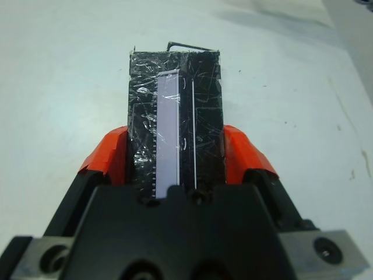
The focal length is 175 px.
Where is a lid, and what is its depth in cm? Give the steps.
Location: (175, 105)
Edge pixels: (128, 125), (222, 124)
Size in the image = √((222 − 128)² + (125 − 124)²) = 94 px
True size ≈ 6.2 cm
Distance from the camera = focal length × true size ÷ size in the image = 175 × 6.2 ÷ 94 = 11.5 cm
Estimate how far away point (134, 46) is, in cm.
19.3
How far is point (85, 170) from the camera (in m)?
0.080
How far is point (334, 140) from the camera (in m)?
0.168
